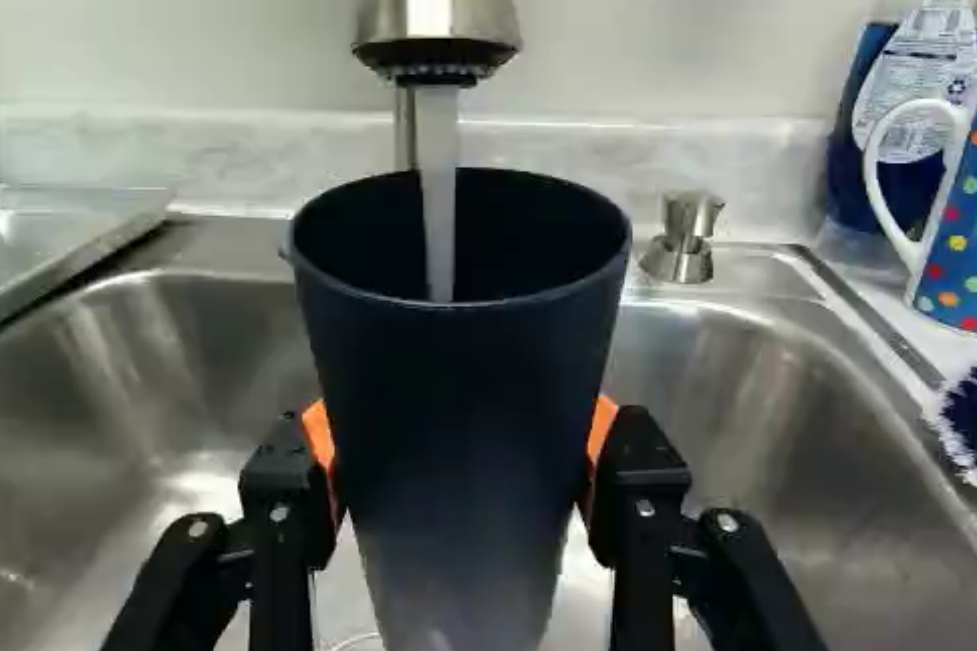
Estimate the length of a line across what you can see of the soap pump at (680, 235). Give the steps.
Physical span ≈ 6.8 cm
Opposite edges: (673, 283), (688, 189)
Span in the image = sqrt((688 - 673)^2 + (283 - 189)^2) = 95 px
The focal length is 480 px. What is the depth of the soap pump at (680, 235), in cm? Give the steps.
Distance from the camera = focal length * physical span / span in the image = 480 * 6.8 / 95 = 34.4 cm
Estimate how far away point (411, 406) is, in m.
0.089
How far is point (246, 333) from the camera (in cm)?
38.7
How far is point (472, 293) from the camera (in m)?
0.164
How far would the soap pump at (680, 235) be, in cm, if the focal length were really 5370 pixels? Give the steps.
Distance from the camera = focal length * physical span / span in the image = 5370 * 6.8 / 95 = 384.4 cm
